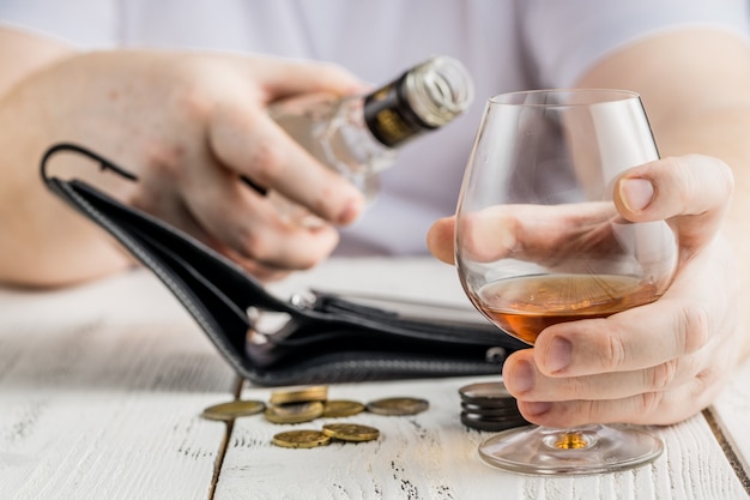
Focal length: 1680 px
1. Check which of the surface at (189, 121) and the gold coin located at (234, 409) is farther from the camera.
surface at (189, 121)
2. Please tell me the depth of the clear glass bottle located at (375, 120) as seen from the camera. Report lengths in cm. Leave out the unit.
62.9
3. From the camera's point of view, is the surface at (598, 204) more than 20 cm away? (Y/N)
Y.
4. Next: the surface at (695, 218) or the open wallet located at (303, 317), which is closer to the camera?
surface at (695, 218)
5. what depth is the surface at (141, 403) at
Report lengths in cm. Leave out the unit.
58.5
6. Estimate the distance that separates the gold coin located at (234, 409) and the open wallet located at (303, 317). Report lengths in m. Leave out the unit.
0.054
